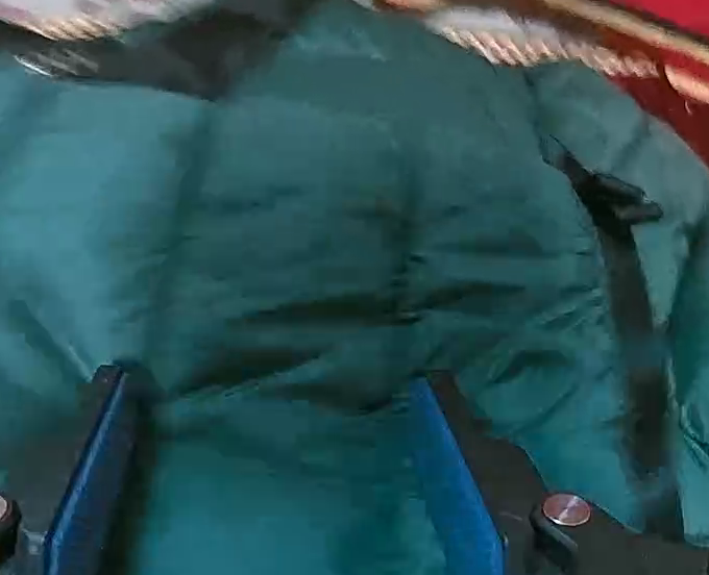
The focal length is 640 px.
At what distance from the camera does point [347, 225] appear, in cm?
About 13.1 cm

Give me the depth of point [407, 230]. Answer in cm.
About 13.4 cm

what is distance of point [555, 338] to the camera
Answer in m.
About 0.125 m

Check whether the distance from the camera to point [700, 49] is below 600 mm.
Yes

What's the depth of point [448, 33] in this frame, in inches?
About 9.0 in

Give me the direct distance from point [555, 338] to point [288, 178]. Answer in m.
About 0.064 m

